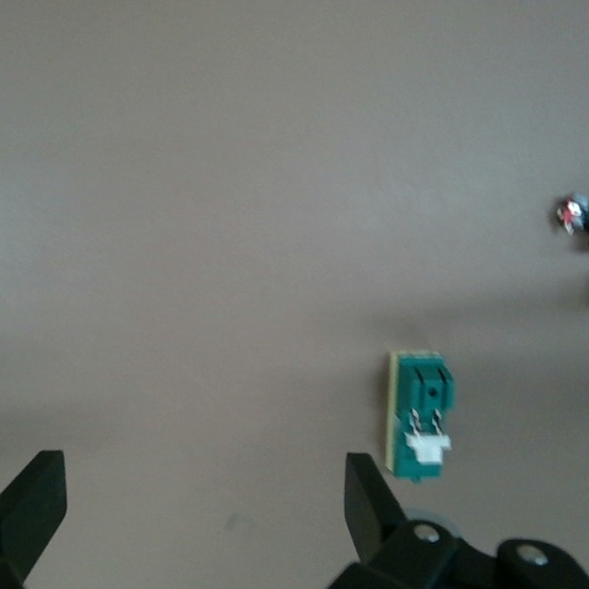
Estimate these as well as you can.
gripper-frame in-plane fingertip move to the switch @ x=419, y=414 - right 183mm, then down 69mm
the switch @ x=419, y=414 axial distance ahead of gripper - 275mm
